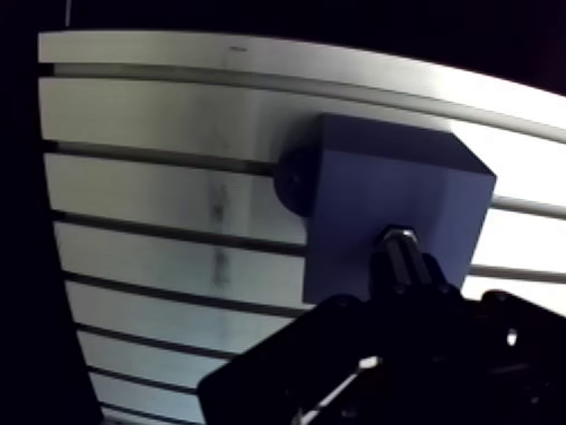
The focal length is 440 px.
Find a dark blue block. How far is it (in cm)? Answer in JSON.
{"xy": [405, 178], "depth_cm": 17.3}
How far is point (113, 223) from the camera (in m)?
0.267
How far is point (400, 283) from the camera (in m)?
0.142
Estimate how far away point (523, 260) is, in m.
0.272
